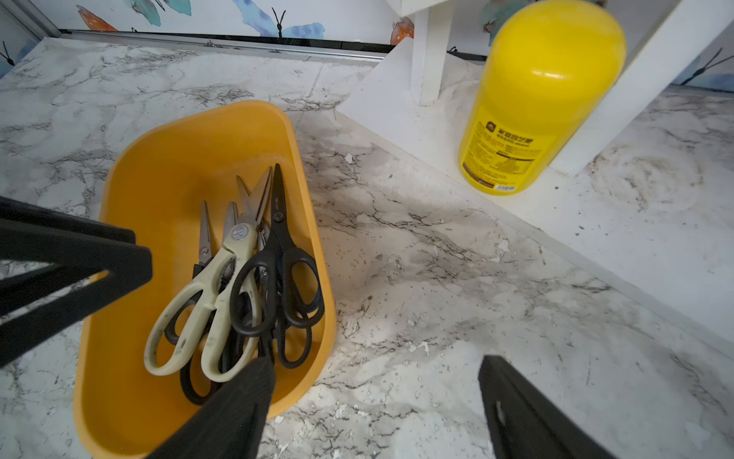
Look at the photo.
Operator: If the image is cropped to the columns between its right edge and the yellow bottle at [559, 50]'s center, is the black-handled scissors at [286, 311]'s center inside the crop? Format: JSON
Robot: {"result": "no"}
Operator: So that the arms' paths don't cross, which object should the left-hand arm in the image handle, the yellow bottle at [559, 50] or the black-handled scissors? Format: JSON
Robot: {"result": "the black-handled scissors"}
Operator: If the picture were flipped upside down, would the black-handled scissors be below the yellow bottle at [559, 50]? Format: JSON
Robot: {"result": "no"}
